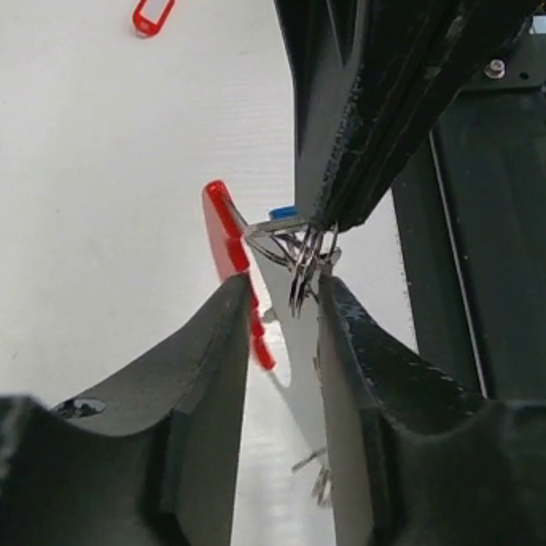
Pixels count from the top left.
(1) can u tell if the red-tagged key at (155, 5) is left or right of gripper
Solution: left
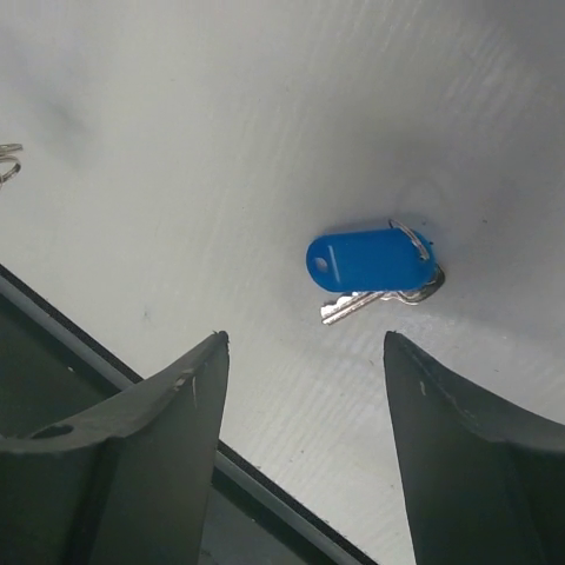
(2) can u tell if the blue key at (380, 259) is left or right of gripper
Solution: right
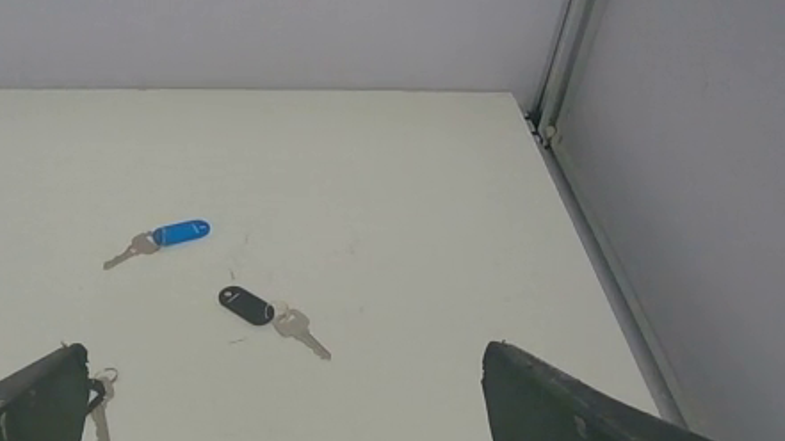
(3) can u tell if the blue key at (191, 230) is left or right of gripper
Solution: left
